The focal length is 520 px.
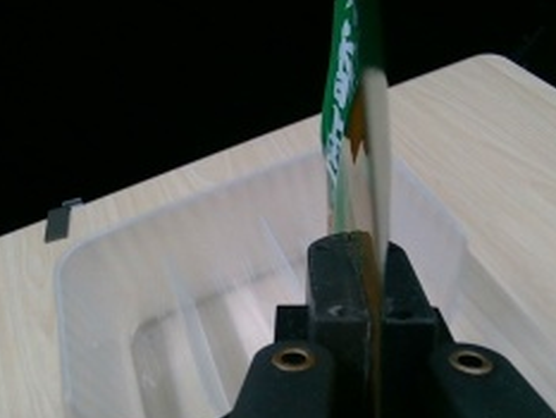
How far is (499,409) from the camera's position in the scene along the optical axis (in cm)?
5.7

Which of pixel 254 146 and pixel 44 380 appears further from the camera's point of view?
pixel 254 146

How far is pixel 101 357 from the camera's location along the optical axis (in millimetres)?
344

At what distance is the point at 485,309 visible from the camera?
1.187 feet

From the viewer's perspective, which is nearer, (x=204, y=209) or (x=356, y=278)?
(x=356, y=278)

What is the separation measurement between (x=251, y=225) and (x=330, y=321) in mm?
320

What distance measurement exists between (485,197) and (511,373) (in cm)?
40.7

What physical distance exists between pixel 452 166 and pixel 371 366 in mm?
435

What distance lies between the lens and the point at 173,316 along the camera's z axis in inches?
15.99

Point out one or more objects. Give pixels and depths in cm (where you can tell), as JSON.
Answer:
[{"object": "container", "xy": [187, 309], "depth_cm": 40.7}, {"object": "bag", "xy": [351, 94]}]

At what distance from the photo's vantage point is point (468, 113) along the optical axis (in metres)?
0.53

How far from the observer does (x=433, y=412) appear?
66 mm

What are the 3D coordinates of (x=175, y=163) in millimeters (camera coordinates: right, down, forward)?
(-209, -92, 1079)

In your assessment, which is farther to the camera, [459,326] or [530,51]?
[530,51]

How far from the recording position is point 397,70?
1.18m

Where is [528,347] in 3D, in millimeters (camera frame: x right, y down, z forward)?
(168, 93, 335)

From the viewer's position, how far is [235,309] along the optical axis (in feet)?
1.32

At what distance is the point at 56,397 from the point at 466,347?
375 millimetres
